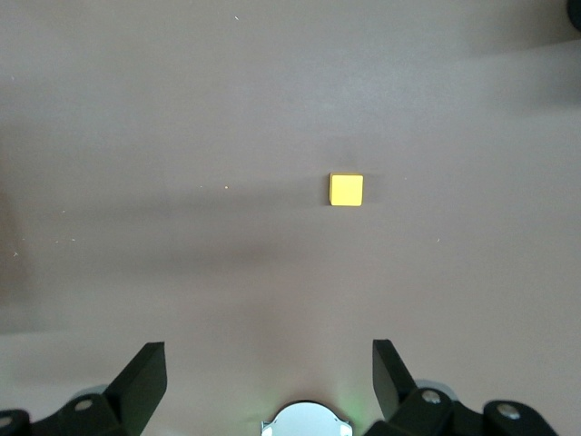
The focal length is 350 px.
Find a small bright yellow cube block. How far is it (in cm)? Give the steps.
Position in the image: (346, 186)
Opposite edges: (329, 189), (362, 189)
Apparent span = 362 - 329 = 33 px
Real span ~ 5.2 cm
Depth = focal length * real span / apparent span = 350 * 5.2 / 33 = 55.2 cm
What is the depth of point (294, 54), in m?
0.567
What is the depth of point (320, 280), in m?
0.657
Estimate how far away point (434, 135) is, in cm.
58.7
